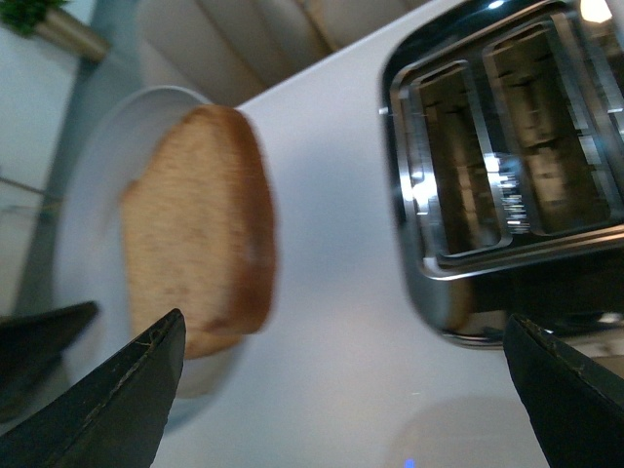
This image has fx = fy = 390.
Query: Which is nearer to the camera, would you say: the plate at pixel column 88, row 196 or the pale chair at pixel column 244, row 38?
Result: the plate
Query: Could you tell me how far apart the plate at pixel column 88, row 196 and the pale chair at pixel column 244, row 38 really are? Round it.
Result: 0.69 m
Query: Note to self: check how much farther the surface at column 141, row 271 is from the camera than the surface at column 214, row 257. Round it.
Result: 0.07 m
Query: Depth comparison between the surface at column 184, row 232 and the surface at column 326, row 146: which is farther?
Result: the surface at column 326, row 146
